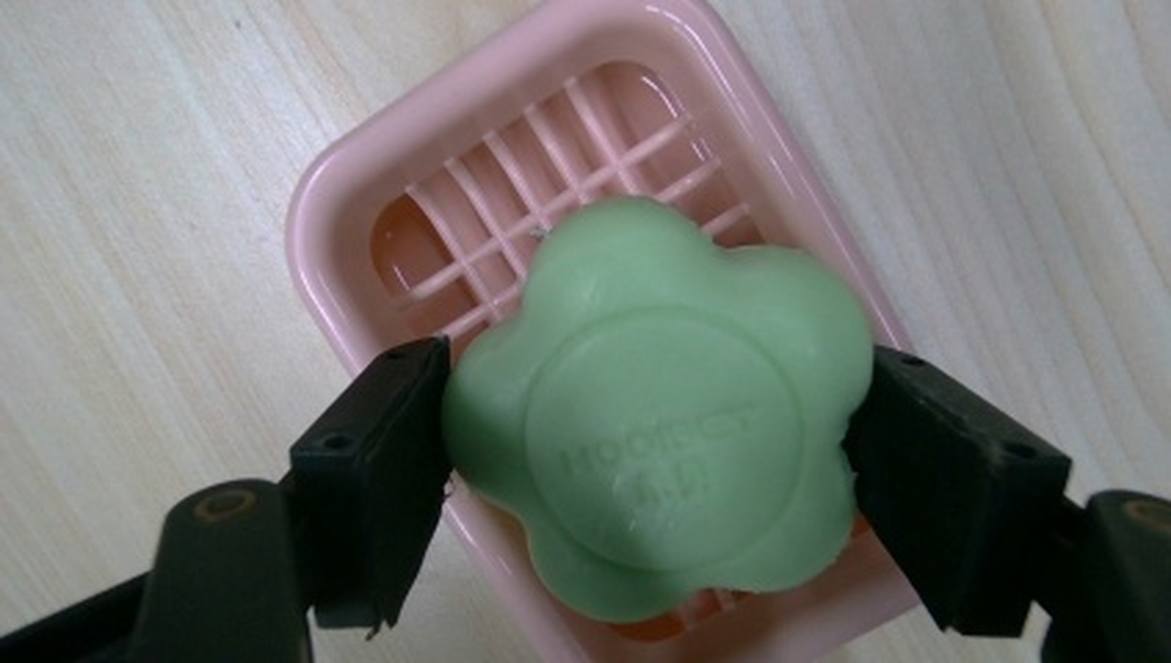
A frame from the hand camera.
From the viewpoint of this photo, the pale green flower-shaped soap is three inches away.
Side to side, the width of the pale green flower-shaped soap is about two inches.
The z-distance from the camera to the pink soap dish is four inches.
